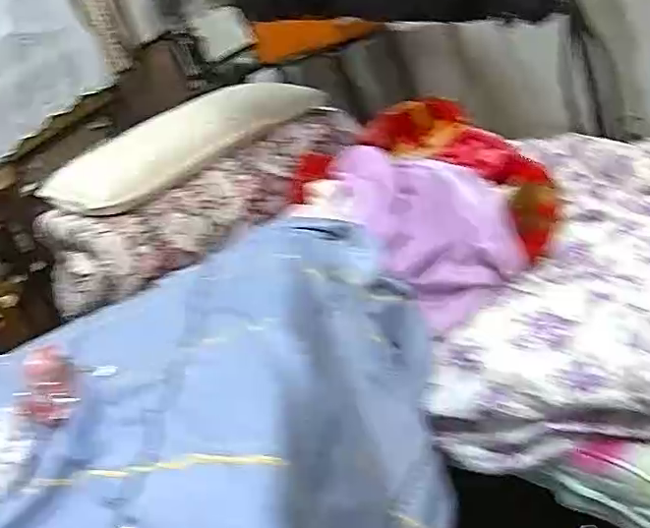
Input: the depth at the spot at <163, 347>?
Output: 528 mm
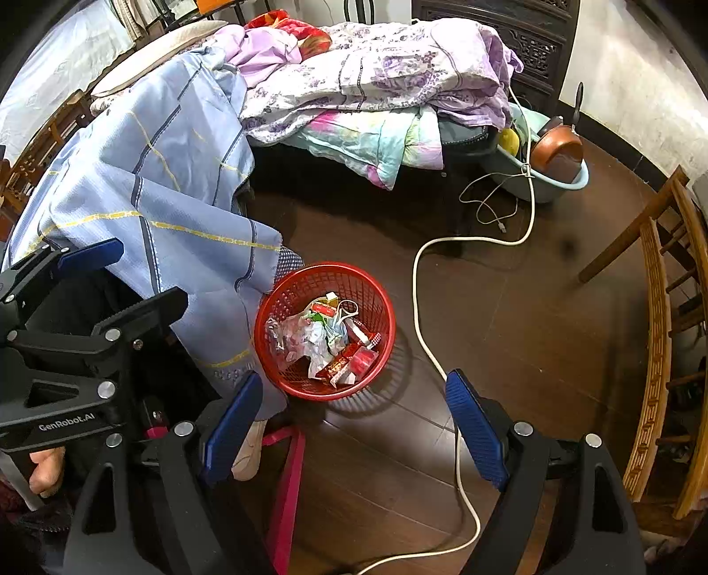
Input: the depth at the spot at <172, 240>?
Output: 211 mm
